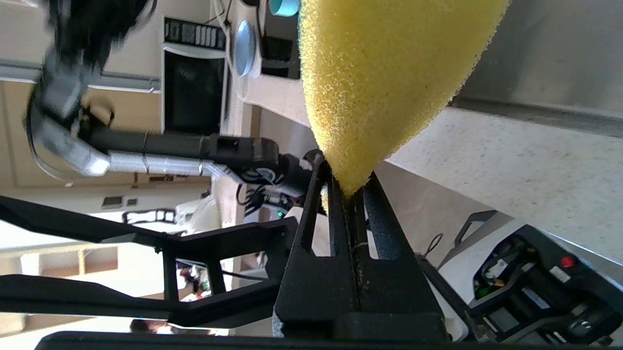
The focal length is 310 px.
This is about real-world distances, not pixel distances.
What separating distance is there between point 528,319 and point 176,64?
161.1 cm

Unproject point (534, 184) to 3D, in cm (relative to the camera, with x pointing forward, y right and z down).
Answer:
(32.5, 23.3, 1.1)

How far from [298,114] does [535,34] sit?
0.51 m

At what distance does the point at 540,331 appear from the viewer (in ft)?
2.80

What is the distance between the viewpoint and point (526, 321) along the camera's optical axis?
86.2 centimetres

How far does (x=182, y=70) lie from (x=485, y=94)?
1283mm

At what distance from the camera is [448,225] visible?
1478mm

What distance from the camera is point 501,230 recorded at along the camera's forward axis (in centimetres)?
100.4

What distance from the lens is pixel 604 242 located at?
0.27m

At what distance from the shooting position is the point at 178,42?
4.334 ft

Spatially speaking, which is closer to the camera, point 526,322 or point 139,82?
point 526,322

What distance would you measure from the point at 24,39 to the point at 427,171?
1.90 metres

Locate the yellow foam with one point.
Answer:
[384,73]

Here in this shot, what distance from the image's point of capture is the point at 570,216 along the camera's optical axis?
29.6cm

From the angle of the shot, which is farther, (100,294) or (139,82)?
(139,82)

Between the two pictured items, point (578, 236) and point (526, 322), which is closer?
point (578, 236)

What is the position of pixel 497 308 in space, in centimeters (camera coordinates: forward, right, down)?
(93.2, 55.9, 40.7)

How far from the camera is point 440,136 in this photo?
16.85 inches
